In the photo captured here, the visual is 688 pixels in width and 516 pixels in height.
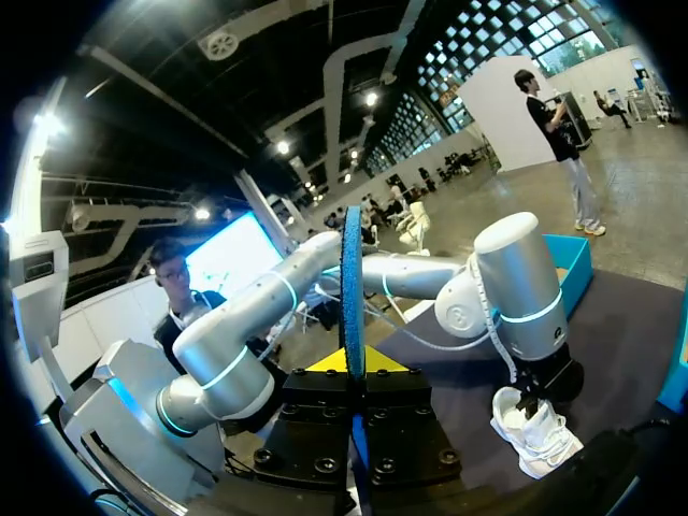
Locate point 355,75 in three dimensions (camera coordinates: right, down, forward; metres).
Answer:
(-0.088, -4.995, 4.459)

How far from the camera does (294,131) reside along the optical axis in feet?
18.103

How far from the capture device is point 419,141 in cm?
680.2

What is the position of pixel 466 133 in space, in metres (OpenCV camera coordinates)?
(3.487, -4.241, 5.869)

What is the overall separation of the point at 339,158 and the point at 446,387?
7.700 m

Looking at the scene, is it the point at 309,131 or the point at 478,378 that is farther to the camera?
the point at 309,131

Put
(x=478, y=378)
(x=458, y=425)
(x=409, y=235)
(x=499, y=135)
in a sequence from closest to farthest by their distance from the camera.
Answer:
(x=458, y=425) < (x=478, y=378) < (x=409, y=235) < (x=499, y=135)

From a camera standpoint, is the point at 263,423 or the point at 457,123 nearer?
the point at 263,423

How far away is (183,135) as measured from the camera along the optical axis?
325.7 centimetres

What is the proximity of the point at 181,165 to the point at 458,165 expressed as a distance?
8228 mm

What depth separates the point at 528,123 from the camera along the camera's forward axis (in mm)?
3209

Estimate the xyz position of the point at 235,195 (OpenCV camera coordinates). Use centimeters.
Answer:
(-386.9, -218.5, 616.3)

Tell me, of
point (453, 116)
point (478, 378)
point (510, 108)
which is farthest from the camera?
point (453, 116)

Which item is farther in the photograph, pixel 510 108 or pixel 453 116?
pixel 453 116

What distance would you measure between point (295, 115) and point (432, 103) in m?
4.416

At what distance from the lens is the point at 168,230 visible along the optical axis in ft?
16.374

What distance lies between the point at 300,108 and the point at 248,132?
149.4cm

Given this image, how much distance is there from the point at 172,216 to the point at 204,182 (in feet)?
4.617

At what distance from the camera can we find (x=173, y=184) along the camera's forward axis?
4.178 metres

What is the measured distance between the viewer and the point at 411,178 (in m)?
7.154

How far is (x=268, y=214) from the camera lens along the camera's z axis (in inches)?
242.13

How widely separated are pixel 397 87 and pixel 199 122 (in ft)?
19.171

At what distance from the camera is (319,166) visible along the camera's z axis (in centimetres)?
710.5
